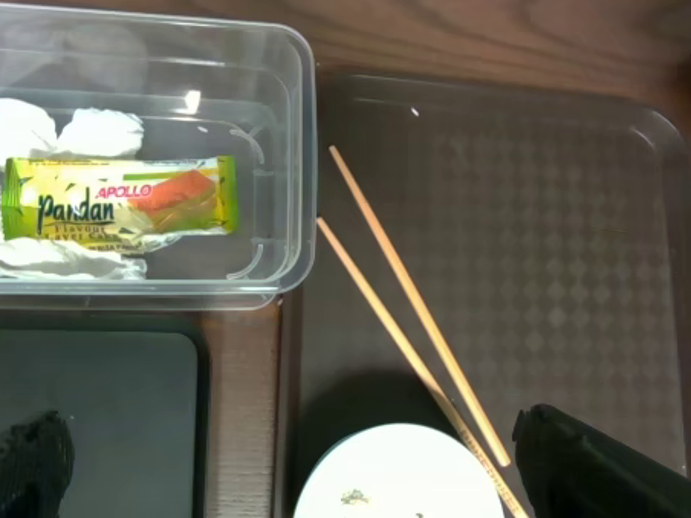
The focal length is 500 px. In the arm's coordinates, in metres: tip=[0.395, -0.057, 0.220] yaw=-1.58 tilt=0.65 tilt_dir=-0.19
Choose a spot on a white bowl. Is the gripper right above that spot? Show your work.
White bowl: pixel (399, 480)
Where the gripper would land: (238, 373)
Error right in the image: about 0.100 m
Error up in the image: about -0.063 m
Image right, in the arm's axes = (cos(yaw), sin(yaw)) = (cos(-1.58), sin(-1.58)) = (-0.009, -1.000)
Image up, in the arm's axes = (-sin(yaw), cos(yaw)) = (1.000, -0.009)
Move = error right * image right + error up * image up = 0.100 * (-0.009, -1.000) + (-0.063) * (1.000, -0.009) = (-0.064, -0.099) m
New position = tip + move = (0.395, -0.057) + (-0.064, -0.099) = (0.331, -0.156) m
Distance to move = sqrt((-0.064)^2 + (-0.099)^2) = 0.118 m
Lined up (within 0.02 m)? 0.118 >= 0.02, so no
